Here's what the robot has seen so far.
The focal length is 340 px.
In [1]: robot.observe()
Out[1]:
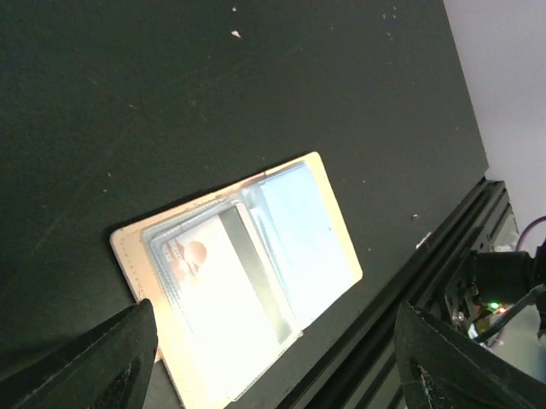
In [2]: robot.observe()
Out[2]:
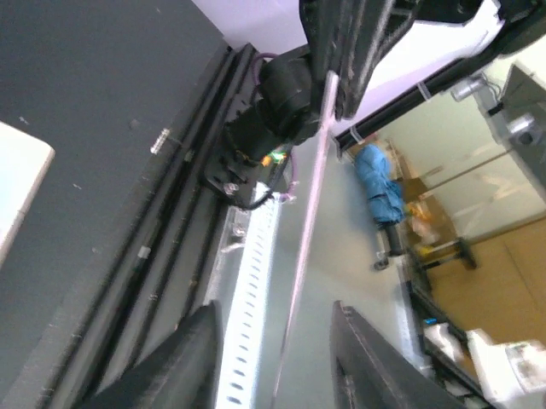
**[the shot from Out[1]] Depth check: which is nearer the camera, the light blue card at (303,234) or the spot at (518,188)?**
the light blue card at (303,234)

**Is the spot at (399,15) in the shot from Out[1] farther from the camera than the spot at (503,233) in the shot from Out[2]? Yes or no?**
no

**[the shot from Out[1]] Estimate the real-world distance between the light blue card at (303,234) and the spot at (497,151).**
58.4 centimetres

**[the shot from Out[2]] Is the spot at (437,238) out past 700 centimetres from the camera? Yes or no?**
no

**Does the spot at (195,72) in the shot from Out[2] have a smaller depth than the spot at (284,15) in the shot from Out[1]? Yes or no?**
no

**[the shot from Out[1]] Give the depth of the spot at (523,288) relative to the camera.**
36.2 centimetres

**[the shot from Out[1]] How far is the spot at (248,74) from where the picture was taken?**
22.2 centimetres

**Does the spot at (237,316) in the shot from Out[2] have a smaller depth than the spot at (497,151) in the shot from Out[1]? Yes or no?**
yes

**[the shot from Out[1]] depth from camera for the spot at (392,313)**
30.8 centimetres

